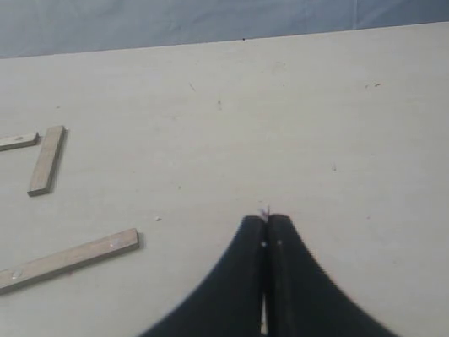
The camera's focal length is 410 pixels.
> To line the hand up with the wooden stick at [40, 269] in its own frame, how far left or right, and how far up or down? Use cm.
left 17.7 centimeters, then down 14.0 centimeters
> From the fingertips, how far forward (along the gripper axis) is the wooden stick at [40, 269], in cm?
17.2 centimeters
